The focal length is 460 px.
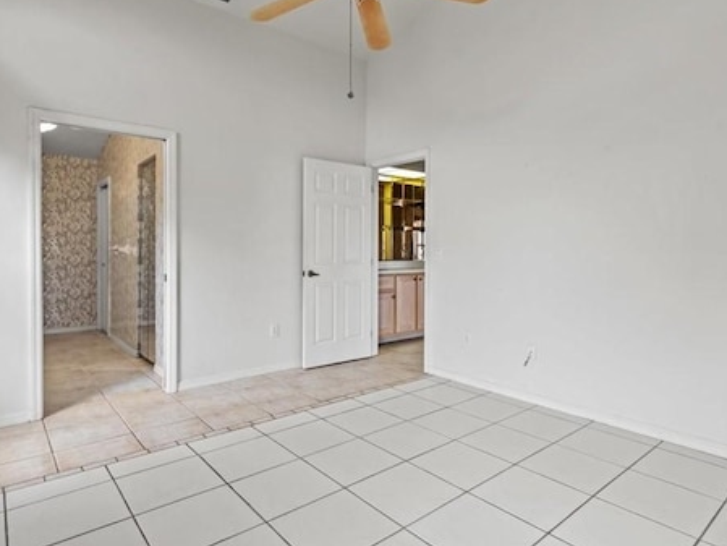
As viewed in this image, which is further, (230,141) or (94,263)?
(94,263)

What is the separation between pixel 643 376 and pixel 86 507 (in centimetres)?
328

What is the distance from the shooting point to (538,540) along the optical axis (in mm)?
1955

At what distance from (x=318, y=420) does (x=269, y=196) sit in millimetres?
2166

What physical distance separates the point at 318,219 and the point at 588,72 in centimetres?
270

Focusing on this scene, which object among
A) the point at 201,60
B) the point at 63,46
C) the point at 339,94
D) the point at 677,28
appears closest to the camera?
the point at 677,28

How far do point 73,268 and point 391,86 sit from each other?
5.30 m

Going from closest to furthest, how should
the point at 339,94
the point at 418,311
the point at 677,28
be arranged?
the point at 677,28 → the point at 339,94 → the point at 418,311

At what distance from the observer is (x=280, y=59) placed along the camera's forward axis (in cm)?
445

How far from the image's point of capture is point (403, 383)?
13.9 feet

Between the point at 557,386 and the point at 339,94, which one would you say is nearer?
the point at 557,386

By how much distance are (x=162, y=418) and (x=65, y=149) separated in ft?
16.2

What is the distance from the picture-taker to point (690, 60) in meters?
2.72

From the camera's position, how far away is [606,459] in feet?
8.85

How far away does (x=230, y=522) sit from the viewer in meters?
2.12

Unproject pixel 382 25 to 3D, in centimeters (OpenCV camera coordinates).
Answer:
(11, -140, 256)

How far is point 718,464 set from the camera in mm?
2620

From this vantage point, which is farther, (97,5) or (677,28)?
(97,5)

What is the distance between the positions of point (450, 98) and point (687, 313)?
8.59 feet

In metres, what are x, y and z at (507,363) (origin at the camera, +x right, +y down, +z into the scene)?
(1.21, 0.75, 3.85)

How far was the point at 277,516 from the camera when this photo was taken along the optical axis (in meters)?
2.16

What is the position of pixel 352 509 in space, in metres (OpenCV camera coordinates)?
(-0.05, 1.10, 2.20)

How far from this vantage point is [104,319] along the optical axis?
22.4ft
